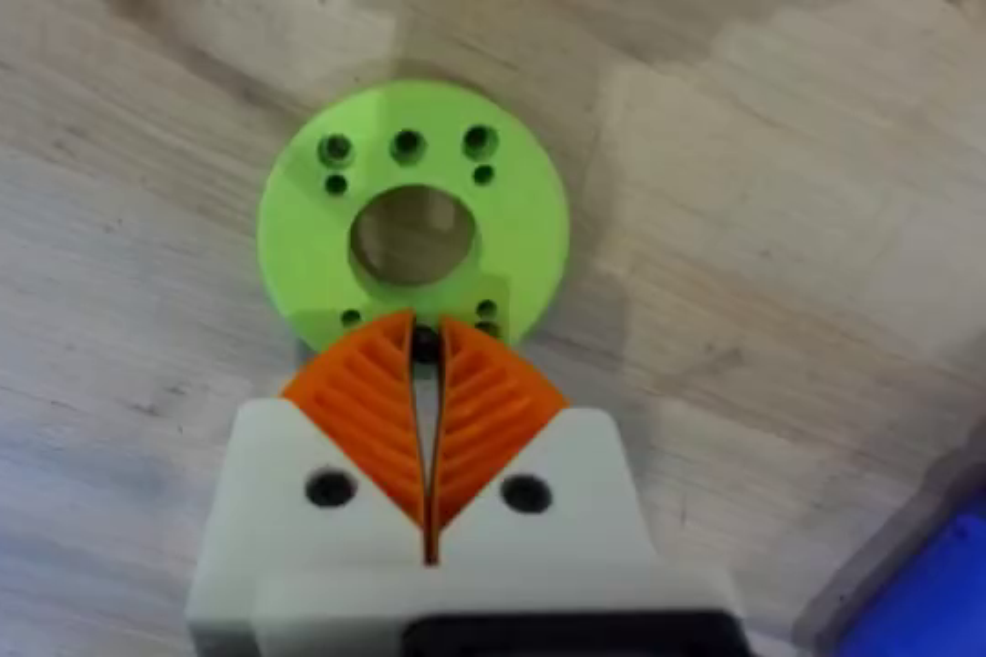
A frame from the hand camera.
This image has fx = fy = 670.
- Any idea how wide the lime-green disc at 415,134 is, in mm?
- 92 mm
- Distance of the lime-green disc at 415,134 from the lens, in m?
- 0.195 m
